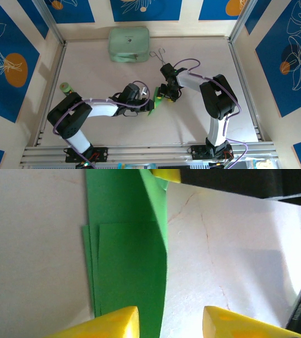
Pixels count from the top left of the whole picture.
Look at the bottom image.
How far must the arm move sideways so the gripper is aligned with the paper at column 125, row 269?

0.9 in to the left

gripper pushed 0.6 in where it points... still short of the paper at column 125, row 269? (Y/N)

Y

